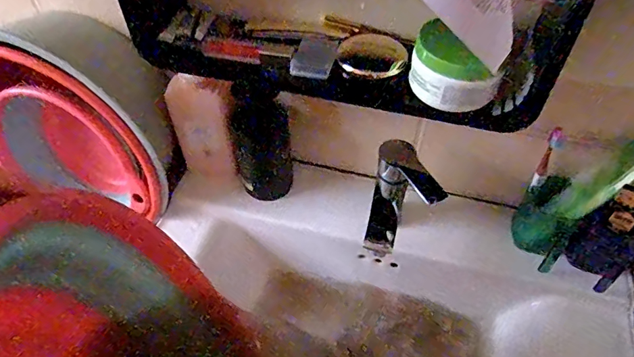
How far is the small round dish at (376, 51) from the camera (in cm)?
49.8
